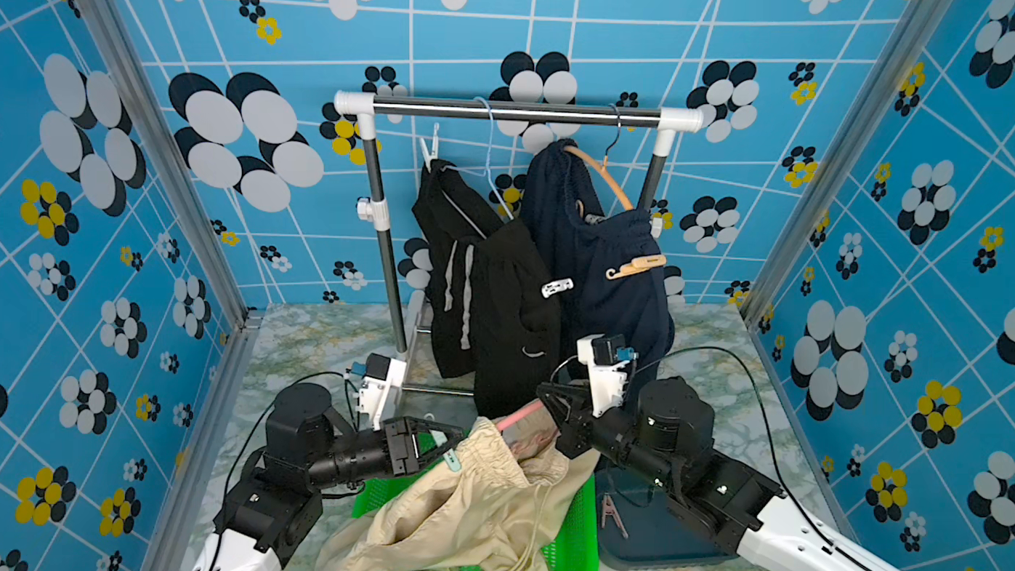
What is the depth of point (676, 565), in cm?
85.1
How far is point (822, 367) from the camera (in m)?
1.028
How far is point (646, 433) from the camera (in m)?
0.544
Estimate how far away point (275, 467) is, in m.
0.550
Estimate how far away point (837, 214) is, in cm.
98.5
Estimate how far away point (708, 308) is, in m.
1.238
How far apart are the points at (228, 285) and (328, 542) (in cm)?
62.2
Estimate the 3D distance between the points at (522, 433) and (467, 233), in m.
0.332
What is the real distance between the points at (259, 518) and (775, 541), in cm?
48.1
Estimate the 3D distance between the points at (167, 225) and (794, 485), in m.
1.237
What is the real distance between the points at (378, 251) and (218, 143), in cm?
36.5
